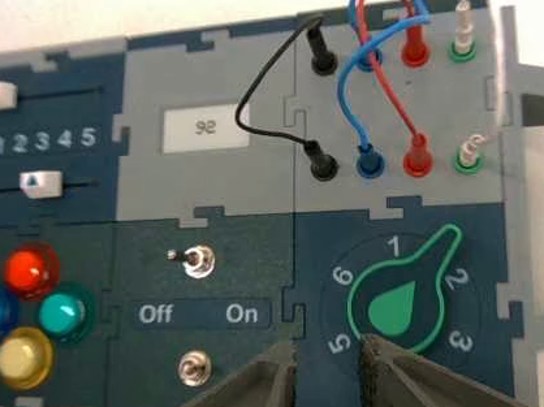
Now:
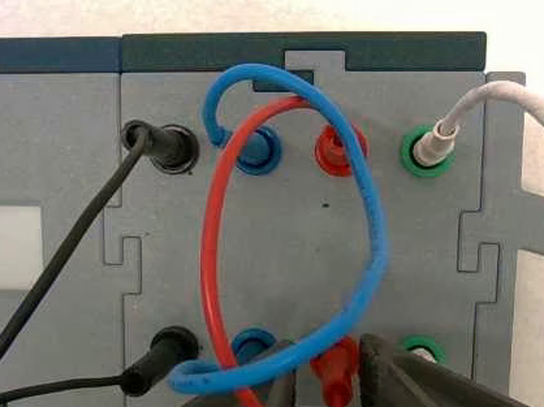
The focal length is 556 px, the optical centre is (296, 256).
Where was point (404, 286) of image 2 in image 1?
[456, 122]
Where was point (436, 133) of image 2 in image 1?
[465, 29]
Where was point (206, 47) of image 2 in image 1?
[340, 13]
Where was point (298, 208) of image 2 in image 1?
[393, 87]
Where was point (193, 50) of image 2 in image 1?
[333, 15]
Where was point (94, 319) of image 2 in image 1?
[277, 158]
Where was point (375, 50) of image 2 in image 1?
[431, 4]
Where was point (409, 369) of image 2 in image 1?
on the gripper
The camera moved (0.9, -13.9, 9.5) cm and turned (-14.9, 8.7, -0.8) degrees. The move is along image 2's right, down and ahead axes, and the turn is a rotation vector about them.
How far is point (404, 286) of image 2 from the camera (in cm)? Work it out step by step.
Match in image 1: (456, 122)
Lens distortion: small
Without the rotation = (456, 122) rotated by (14.9, -8.7, 0.8) degrees = (382, -36)
Disparity in y = -36 - 286 = -322 px
Pixels from centre = -36 - 256 = -292 px
Depth = (focal length * move down - pixels from centre * move ahead) / disparity = (556 * (-13.9) - (-292) * 9.5) / (-322) = (-7728.4 - (-2774)) / (-322) = -4954.4 / (-322) = 15.4 cm
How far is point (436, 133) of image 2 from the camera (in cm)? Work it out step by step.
Match in image 1: (465, 29)
Lens distortion: small
Without the rotation = (465, 29) rotated by (14.9, -8.7, 0.8) degrees = (399, -149)
Disparity in y = -149 - 133 = -282 px
Pixels from centre = -149 - 256 = -405 px
Depth = (focal length * move down - pixels from centre * move ahead) / disparity = (556 * (-13.9) - (-405) * 9.5) / (-282) = (-7728.4 - (-3847.5)) / (-282) = -3880.9 / (-282) = 13.8 cm
